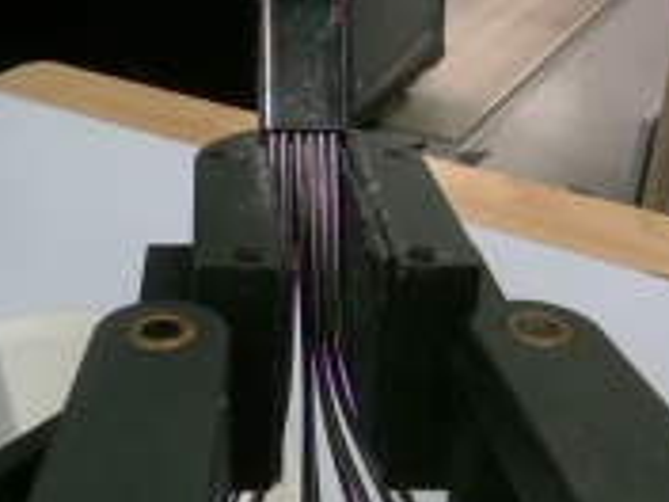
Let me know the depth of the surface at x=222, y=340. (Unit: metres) Around 0.07 m
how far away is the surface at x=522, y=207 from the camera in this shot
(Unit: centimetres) Around 49 cm
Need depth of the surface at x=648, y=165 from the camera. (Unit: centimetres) Around 164 cm
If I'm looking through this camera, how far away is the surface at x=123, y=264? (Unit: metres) Around 0.43 m
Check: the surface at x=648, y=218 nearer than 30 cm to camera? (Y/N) N
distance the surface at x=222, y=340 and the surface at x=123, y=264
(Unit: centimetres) Around 37 cm
